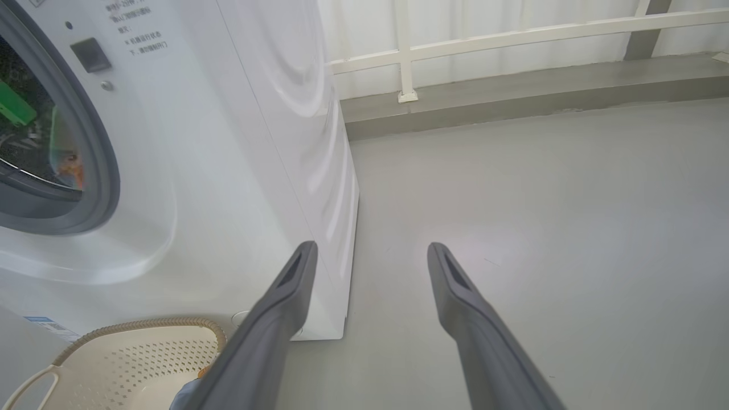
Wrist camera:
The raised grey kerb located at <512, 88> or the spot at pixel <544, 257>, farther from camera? The raised grey kerb located at <512, 88>
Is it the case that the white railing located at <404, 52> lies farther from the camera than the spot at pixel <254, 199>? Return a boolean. True
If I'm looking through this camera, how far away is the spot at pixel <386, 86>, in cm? 115.6 centimeters
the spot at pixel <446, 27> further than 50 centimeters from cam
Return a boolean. True
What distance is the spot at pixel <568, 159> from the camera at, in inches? 30.3 inches
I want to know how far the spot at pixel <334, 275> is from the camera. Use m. 0.474 meters
